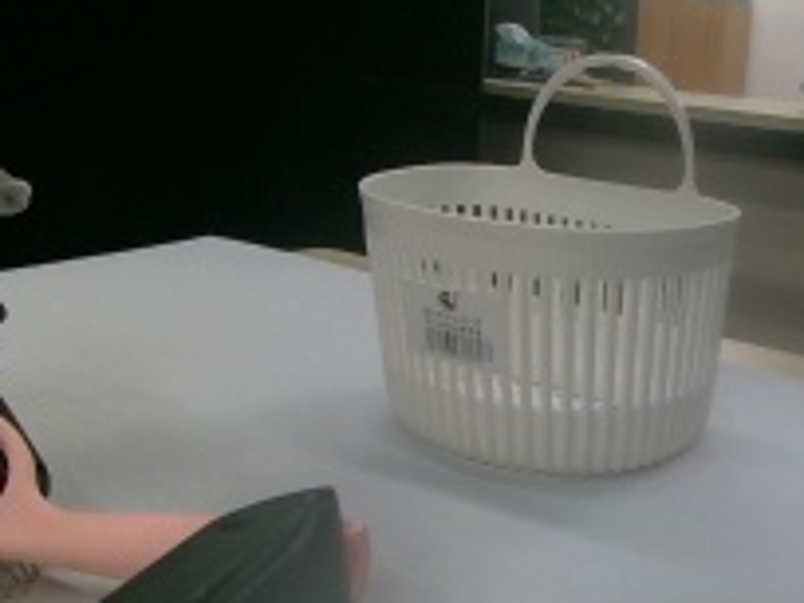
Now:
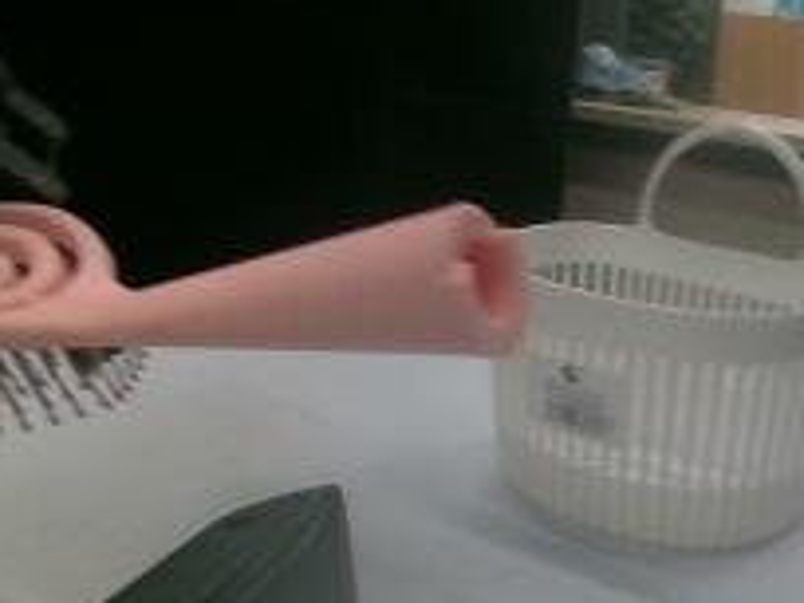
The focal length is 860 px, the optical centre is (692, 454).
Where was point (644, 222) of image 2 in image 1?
[527, 161]
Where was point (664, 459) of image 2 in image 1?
[545, 382]
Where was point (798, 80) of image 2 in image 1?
[719, 59]
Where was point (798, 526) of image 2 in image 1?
[690, 450]
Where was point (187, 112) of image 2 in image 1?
[71, 92]
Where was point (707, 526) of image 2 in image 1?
[595, 448]
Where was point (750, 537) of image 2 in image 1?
[640, 460]
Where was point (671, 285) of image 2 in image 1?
[558, 223]
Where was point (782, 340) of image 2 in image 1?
[654, 256]
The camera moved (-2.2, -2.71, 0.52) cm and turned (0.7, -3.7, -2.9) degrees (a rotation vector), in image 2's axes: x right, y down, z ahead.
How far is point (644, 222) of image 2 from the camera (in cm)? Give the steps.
In image 1: (527, 161)
Lens distortion: small
Corrected for the turn = (527, 161) rotated by (-0.7, 3.7, 2.9) degrees = (599, 169)
Shift in y = 169 - 222 = -53 px
Pixels from centre = 169 - 454 = -285 px
Depth = (focal length · move down - pixels from centre · move ahead) / shift = (860 · (-2.71) - (-285) · 0.52) / (-53) = (-2330.6 - (-148.2)) / (-53) = -2182.4 / (-53) = 41.2 cm
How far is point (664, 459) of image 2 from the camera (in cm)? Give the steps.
In image 1: (545, 382)
Lens distortion: small
Corrected for the turn = (545, 382) rotated by (-0.7, 3.7, 2.9) degrees = (605, 387)
Shift in y = 387 - 459 = -72 px
Pixels from centre = 387 - 454 = -67 px
Depth = (focal length · move down - pixels from centre · move ahead) / shift = (860 · (-2.71) - (-67) · 0.52) / (-72) = (-2330.6 - (-34.84)) / (-72) = -2295.76 / (-72) = 31.9 cm
